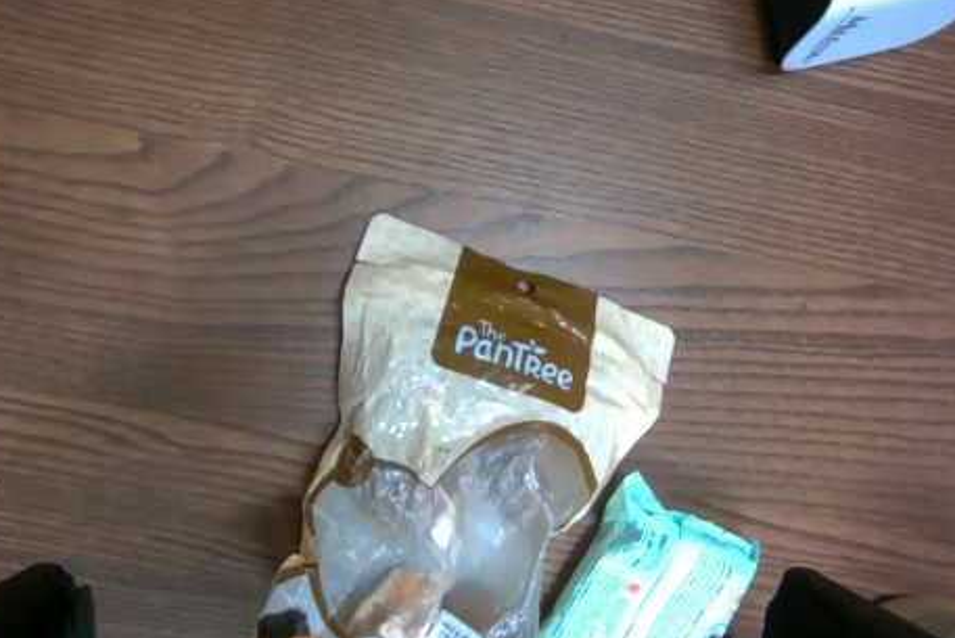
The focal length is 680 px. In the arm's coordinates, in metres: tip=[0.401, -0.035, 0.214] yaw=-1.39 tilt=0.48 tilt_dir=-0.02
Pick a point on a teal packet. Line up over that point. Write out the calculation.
Teal packet: pixel (648, 603)
Going straight down, the gripper lands at: (357, 450)
Gap right in the picture ≈ 0.131 m
Gap up in the picture ≈ -0.070 m
Picture right, in the arm's axes = (cos(yaw), sin(yaw)) = (cos(-1.39), sin(-1.39)) = (0.180, -0.984)
Picture up, in the arm's axes = (-sin(yaw), cos(yaw)) = (0.984, 0.180)
Move = gap right × picture right + gap up × picture up = 0.131 × (0.180, -0.984) + (-0.070) × (0.984, 0.180) = (-0.045, -0.142) m
Goal = tip + move = (0.401, -0.035) + (-0.045, -0.142) = (0.356, -0.177) m
Distance to move = √((-0.045)² + (-0.142)²) = 0.149 m
Lined up already (within 0.02 m)? 0.149 ≥ 0.02, so no
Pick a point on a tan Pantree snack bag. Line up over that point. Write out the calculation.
Tan Pantree snack bag: pixel (504, 371)
Going straight down, the gripper lands at: (357, 450)
Gap right in the picture ≈ 0.060 m
Gap up in the picture ≈ 0.034 m
Picture right, in the arm's axes = (cos(yaw), sin(yaw)) = (cos(-1.39), sin(-1.39)) = (0.180, -0.984)
Picture up, in the arm's axes = (-sin(yaw), cos(yaw)) = (0.984, 0.180)
Move = gap right × picture right + gap up × picture up = 0.060 × (0.180, -0.984) + 0.034 × (0.984, 0.180) = (0.044, -0.053) m
Goal = tip + move = (0.401, -0.035) + (0.044, -0.053) = (0.445, -0.088) m
Distance to move = √(0.044² + (-0.053)²) = 0.069 m
Lined up already (within 0.02 m)? 0.069 ≥ 0.02, so no
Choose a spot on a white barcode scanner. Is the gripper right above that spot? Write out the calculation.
White barcode scanner: pixel (834, 21)
Going straight down, the gripper lands at: (357, 450)
Gap right in the picture ≈ 0.199 m
Gap up in the picture ≈ 0.184 m
Picture right, in the arm's axes = (cos(yaw), sin(yaw)) = (cos(-1.39), sin(-1.39)) = (0.180, -0.984)
Picture up, in the arm's axes = (-sin(yaw), cos(yaw)) = (0.984, 0.180)
Move = gap right × picture right + gap up × picture up = 0.199 × (0.180, -0.984) + 0.184 × (0.984, 0.180) = (0.217, -0.163) m
Goal = tip + move = (0.401, -0.035) + (0.217, -0.163) = (0.618, -0.198) m
Distance to move = √(0.217² + (-0.163)²) = 0.271 m
Lined up (within 0.02 m)? 0.271 ≥ 0.02, so no
